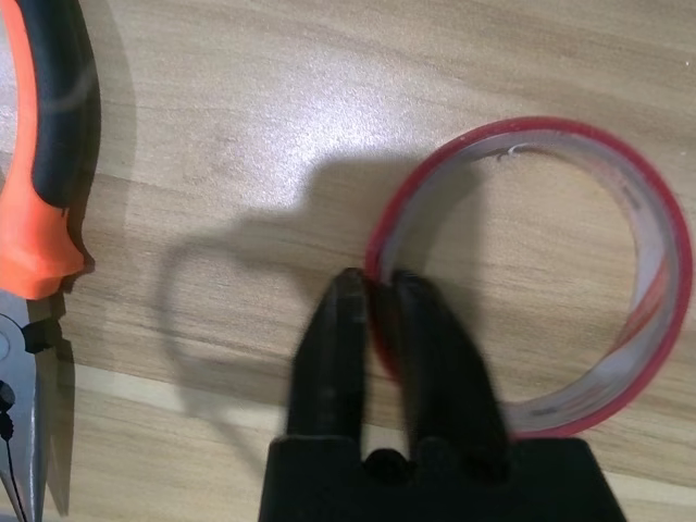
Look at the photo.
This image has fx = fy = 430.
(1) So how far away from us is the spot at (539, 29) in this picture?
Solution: 4.6 in
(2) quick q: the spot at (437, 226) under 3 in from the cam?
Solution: no
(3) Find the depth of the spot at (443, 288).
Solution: 4.8 in
